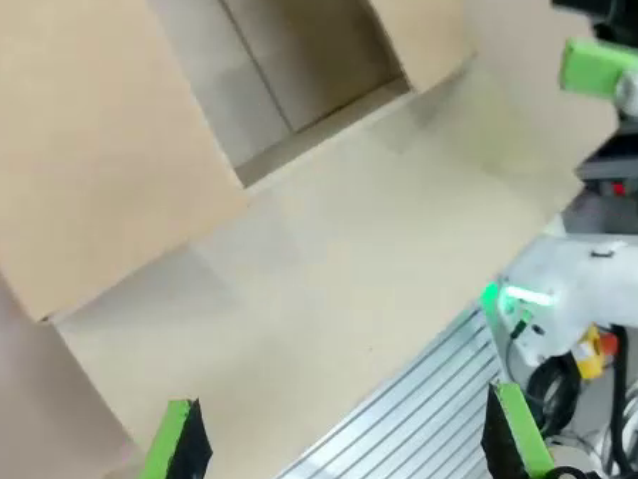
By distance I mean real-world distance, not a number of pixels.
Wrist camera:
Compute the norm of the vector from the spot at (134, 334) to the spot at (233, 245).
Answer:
71 millimeters
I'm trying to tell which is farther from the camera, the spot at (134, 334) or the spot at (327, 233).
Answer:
the spot at (327, 233)
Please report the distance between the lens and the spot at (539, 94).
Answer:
581 millimeters
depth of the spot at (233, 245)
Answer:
275 millimeters
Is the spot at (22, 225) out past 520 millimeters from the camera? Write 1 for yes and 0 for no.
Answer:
0
